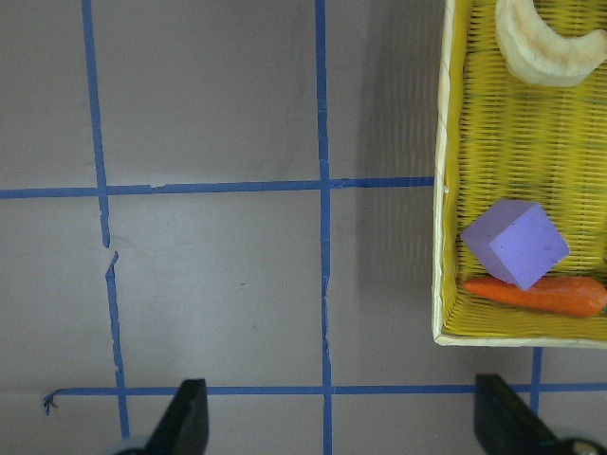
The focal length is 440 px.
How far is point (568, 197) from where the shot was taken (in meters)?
0.452

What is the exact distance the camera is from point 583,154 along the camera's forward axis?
1.461ft

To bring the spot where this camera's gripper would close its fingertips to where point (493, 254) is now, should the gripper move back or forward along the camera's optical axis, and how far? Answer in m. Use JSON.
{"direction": "forward", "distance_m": 0.238}

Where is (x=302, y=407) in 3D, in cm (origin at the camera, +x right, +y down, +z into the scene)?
(-0.3, 20.7, 51.1)

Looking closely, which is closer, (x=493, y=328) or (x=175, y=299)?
(x=493, y=328)

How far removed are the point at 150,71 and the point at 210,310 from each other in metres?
0.264

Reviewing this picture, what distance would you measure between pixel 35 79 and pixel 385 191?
38.9cm

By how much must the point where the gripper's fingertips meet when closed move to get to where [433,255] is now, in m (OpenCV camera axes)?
(0.105, -0.034, 0.240)

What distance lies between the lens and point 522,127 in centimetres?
44.4

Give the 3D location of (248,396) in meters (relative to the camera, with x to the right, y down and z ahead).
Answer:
(-0.066, 0.195, 0.512)

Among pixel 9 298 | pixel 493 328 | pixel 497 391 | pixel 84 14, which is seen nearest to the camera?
pixel 497 391

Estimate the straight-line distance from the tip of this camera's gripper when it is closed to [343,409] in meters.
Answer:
0.382

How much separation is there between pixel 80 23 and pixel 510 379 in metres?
0.604

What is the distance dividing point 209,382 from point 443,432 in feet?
0.912

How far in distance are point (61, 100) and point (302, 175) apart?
0.880 feet

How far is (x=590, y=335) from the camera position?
419 millimetres

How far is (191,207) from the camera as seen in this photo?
1.570 feet

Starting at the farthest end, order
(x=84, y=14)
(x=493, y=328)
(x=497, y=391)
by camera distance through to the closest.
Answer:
(x=84, y=14) > (x=493, y=328) > (x=497, y=391)

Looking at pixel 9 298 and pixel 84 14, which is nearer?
pixel 84 14

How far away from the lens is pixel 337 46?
1.462 feet

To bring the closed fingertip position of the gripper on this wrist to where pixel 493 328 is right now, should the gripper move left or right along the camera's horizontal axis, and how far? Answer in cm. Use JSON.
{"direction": "right", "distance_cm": 16.9}

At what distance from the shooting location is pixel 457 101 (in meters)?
0.422

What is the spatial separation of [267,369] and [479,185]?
307 millimetres

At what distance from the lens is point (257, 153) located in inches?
18.35

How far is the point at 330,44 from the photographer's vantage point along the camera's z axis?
445mm

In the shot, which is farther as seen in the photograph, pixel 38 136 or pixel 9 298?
pixel 9 298

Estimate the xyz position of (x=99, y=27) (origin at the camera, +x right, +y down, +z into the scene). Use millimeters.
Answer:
(-212, -208, 452)
